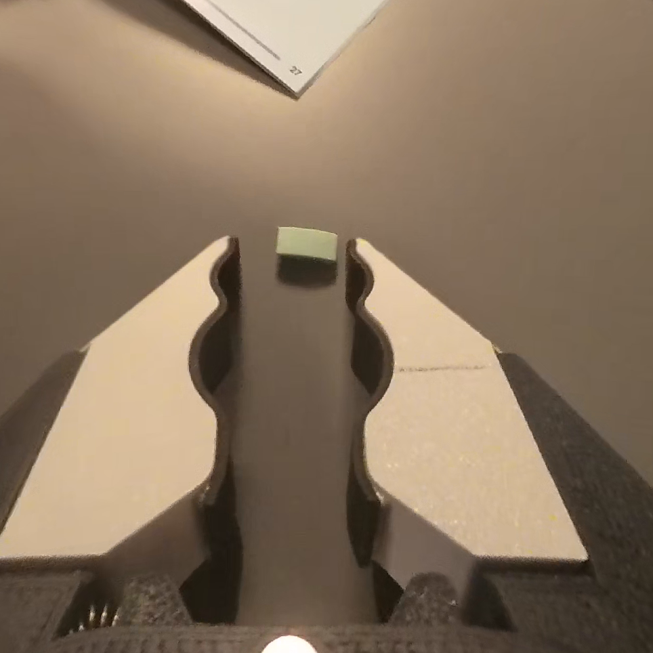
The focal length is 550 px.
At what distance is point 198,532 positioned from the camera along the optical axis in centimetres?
7.2

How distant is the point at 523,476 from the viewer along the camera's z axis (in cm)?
7.6

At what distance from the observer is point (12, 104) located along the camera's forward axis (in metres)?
0.159

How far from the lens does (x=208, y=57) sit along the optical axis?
0.170m

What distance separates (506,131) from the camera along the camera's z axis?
0.572 feet

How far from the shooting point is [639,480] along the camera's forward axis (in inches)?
3.06

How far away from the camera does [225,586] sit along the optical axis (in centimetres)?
13.5
